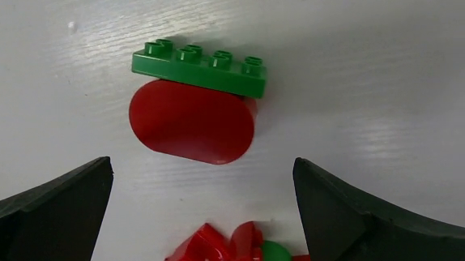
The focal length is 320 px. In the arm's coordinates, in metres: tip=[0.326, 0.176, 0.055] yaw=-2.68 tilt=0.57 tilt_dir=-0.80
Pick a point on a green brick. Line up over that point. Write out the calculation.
Green brick: at (185, 65)
Going straight down, the gripper lands at: (206, 157)
Error right in the picture ≈ -0.009 m
Error up in the picture ≈ 0.046 m
Picture right, in the arm's axes = (cos(yaw), sin(yaw)) = (cos(-2.68), sin(-2.68)) = (-0.895, -0.445)
Picture up, in the arm's axes = (-sin(yaw), cos(yaw)) = (0.445, -0.895)
Move = error right · picture right + error up · picture up = -0.009 · (-0.895, -0.445) + 0.046 · (0.445, -0.895) = (0.029, -0.037) m
New position = tip + move = (0.326, 0.176) + (0.029, -0.037) = (0.355, 0.139) m
Length of the move = √(0.029² + (-0.037)²) = 0.047 m
Lined up before moving (within 0.02 m)? 0.047 ≥ 0.02, so no
